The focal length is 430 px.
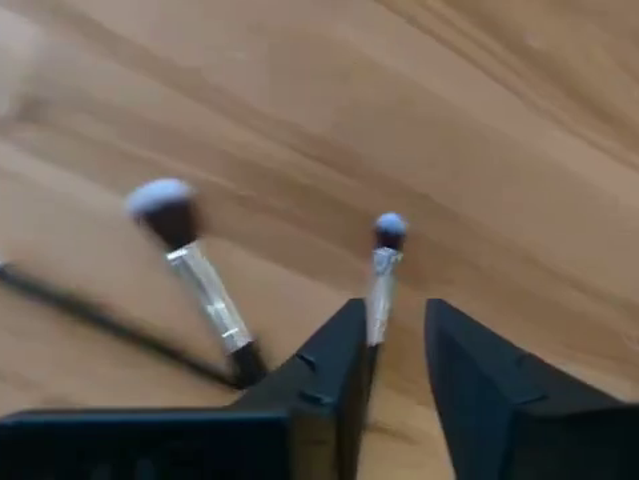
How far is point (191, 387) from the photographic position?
7.63 inches

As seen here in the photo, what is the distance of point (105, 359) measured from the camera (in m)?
0.191

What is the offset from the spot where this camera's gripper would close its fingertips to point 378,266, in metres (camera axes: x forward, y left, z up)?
(0.072, -0.004, 0.008)

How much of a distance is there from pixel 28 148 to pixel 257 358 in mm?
119

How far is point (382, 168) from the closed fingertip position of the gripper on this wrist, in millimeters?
79

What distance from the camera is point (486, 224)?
17.6 centimetres

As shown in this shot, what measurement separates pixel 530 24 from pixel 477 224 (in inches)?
3.12

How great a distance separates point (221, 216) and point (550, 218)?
136 millimetres

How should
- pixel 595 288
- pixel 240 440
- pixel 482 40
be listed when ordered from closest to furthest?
pixel 240 440 → pixel 482 40 → pixel 595 288

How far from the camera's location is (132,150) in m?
0.171

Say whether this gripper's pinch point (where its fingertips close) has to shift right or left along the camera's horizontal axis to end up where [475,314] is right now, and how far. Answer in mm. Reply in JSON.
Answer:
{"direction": "right", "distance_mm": 48}

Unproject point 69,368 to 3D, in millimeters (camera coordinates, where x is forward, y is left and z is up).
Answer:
(192, 105, -54)

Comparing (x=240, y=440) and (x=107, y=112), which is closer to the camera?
(x=240, y=440)

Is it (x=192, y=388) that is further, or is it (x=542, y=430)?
(x=192, y=388)

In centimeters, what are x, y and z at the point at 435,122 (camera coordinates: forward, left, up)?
(16.6, -4.6, 4.6)

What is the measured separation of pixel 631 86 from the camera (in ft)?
0.531

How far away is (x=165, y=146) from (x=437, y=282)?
0.121 m

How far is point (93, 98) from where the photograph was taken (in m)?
0.166

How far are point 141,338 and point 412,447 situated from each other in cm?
13.1

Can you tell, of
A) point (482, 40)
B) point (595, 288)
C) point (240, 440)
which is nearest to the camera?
point (240, 440)

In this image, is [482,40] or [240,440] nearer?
[240,440]

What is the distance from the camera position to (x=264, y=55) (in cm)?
16.2

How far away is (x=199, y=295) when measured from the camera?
0.184 metres

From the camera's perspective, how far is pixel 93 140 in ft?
0.558

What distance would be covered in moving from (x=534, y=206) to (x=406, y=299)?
66 mm

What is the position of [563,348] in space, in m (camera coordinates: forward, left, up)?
(0.189, -0.112, -0.050)

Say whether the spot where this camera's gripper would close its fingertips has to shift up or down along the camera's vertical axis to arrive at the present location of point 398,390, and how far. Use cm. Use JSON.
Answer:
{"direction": "down", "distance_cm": 4.9}
